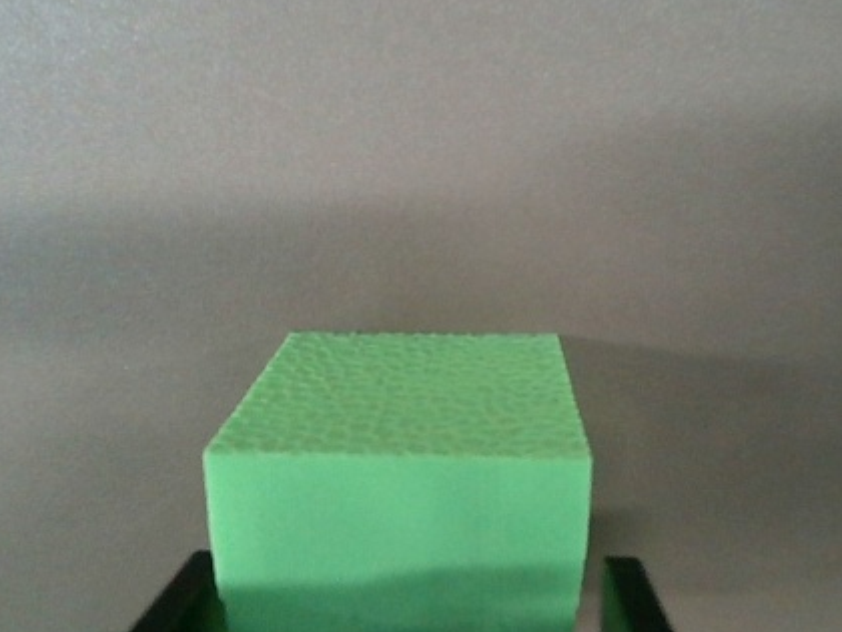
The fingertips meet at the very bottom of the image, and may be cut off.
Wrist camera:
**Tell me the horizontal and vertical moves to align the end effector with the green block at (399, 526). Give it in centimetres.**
left: 0.0, then up: 3.2

